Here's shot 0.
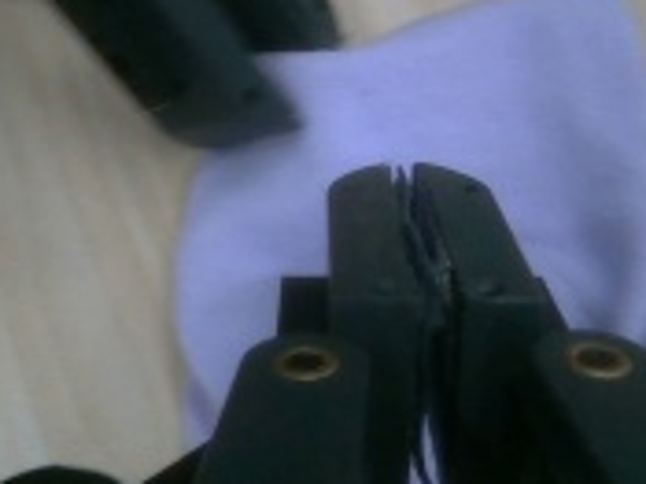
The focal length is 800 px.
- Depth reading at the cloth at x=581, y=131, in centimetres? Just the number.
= 13.1
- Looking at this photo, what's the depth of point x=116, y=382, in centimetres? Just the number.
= 14.5
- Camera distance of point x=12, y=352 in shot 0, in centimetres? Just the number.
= 14.6
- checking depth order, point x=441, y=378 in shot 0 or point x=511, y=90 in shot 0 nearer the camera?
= point x=441, y=378 in shot 0
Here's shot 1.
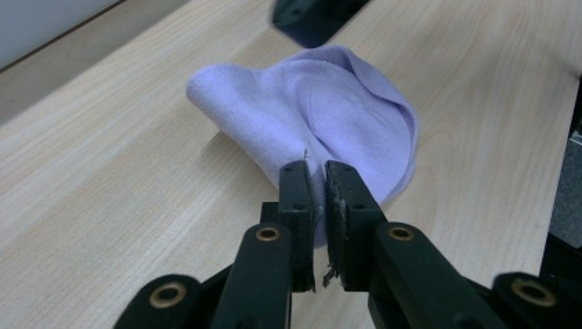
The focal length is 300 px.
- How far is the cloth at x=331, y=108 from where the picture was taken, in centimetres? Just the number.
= 12.8
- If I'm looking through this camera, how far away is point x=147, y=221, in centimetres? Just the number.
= 12.7
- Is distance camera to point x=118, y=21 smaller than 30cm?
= Yes.
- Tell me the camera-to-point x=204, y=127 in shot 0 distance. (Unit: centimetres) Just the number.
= 13.1
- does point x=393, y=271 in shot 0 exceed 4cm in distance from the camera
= Yes.
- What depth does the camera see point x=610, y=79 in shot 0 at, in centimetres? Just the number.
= 13.6
